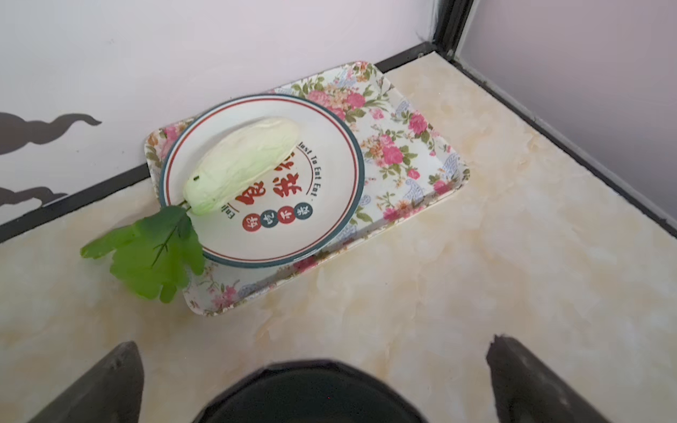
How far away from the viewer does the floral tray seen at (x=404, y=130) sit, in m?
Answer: 0.424
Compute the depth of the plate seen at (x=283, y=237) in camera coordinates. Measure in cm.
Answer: 33.3
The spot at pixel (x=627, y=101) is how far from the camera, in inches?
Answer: 17.1
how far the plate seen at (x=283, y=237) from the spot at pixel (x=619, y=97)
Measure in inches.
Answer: 16.6
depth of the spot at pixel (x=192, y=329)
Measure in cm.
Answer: 29.7
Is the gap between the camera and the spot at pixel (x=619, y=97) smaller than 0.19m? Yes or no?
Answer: no
